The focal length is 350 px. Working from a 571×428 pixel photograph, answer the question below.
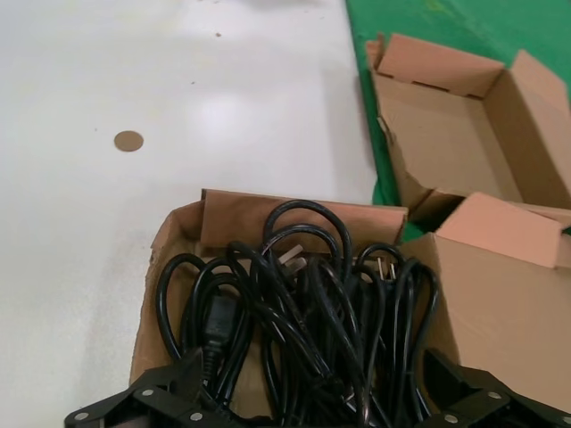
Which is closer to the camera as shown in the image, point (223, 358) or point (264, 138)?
point (223, 358)

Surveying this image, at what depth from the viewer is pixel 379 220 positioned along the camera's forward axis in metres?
0.300

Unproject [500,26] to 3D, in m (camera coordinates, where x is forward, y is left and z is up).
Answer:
(0.653, -0.402, 0.359)

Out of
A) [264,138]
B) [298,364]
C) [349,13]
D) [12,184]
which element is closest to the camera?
[298,364]

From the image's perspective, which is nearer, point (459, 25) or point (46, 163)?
point (46, 163)

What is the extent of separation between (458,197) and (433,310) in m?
0.113

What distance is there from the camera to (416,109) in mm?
458

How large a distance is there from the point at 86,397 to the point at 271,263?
15.0 centimetres

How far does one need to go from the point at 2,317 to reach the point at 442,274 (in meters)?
0.332

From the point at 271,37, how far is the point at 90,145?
0.282 metres

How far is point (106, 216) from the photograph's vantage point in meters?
0.294

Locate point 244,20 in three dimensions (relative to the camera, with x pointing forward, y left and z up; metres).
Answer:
(0.479, 0.059, 0.271)

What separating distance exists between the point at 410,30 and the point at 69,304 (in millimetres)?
599

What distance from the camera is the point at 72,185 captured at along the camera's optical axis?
0.301m

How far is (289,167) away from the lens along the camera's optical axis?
36.7 cm

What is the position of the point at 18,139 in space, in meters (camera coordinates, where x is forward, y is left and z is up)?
(0.311, 0.243, 0.069)

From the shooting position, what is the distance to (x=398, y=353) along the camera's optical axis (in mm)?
257

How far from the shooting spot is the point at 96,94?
14.04 inches

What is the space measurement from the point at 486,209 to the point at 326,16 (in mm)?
390

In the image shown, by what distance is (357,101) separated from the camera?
0.448m

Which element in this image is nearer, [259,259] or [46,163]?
[259,259]

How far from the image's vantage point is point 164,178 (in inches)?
12.81

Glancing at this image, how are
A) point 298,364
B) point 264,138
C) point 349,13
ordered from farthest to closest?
1. point 349,13
2. point 264,138
3. point 298,364
